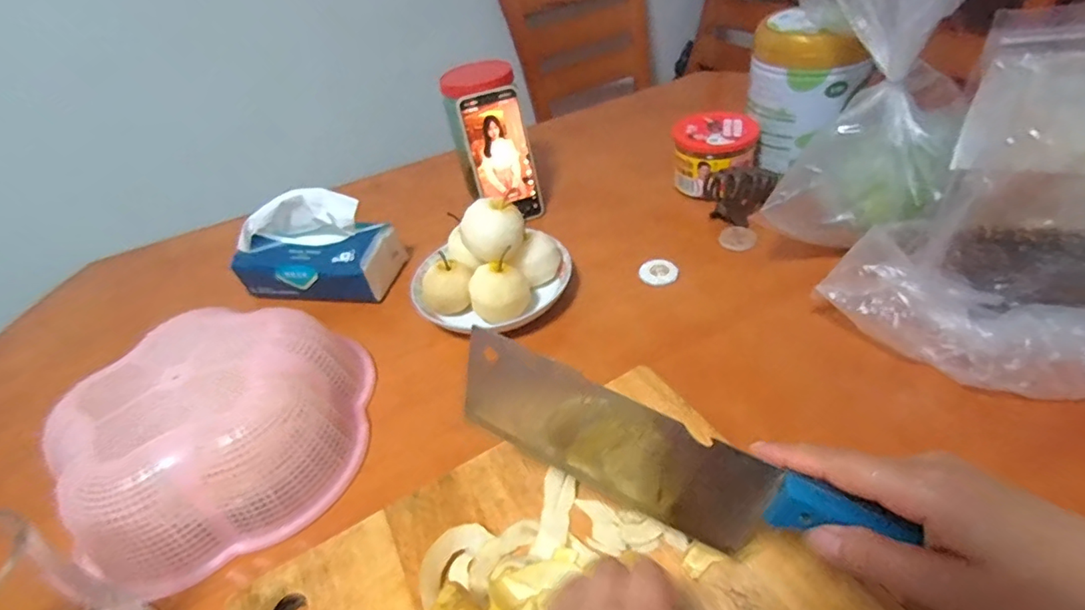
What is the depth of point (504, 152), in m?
0.67
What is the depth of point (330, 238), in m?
0.58
